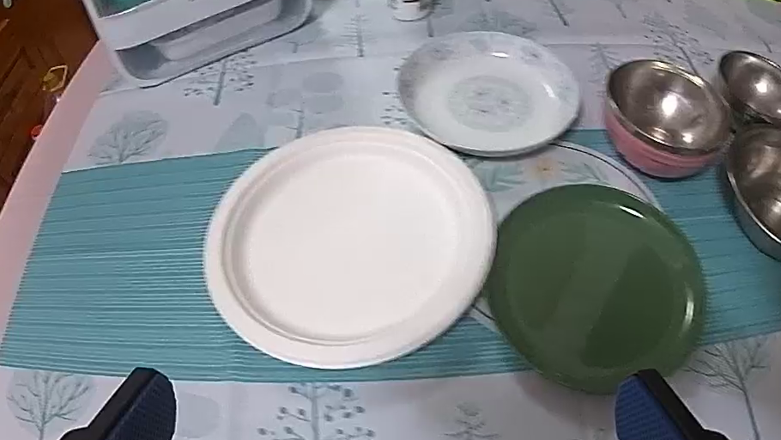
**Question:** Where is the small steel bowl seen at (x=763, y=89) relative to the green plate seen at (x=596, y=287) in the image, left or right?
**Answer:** Right

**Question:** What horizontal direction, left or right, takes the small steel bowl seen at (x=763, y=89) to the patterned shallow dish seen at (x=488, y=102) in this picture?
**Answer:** Left

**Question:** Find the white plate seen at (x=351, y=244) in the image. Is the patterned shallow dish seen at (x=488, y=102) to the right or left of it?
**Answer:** Right

